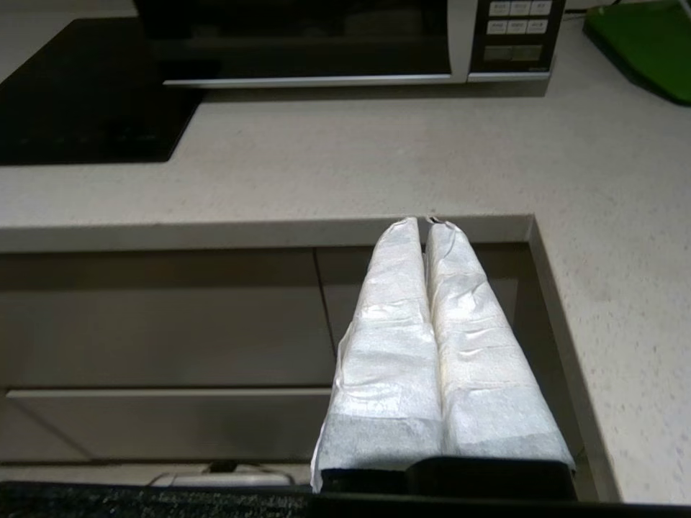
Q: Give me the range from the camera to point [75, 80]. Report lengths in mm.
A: 693 millimetres.
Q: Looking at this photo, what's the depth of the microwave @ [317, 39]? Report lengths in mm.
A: 545 millimetres.
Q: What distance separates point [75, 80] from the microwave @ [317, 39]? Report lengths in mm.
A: 384 millimetres.
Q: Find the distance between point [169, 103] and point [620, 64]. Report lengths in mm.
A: 613 millimetres.
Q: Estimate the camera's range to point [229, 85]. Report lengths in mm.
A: 595 millimetres.
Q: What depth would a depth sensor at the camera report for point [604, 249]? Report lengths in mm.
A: 403 millimetres.
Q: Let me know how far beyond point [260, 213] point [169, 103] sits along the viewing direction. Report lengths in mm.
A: 154 millimetres.
